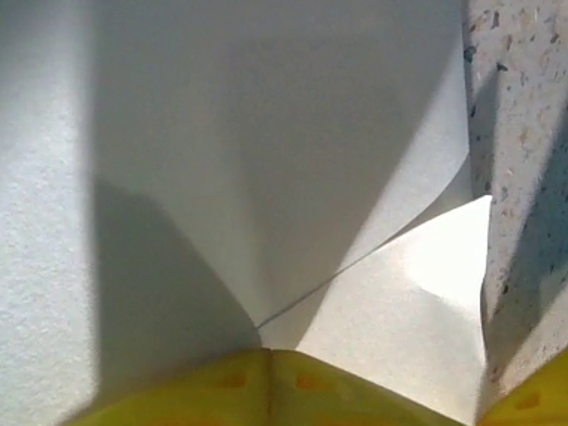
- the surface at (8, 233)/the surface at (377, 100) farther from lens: the surface at (377, 100)
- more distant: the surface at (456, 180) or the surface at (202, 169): the surface at (456, 180)
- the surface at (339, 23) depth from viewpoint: 3 inches
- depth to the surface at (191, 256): 3 inches
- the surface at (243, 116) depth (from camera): 3 inches
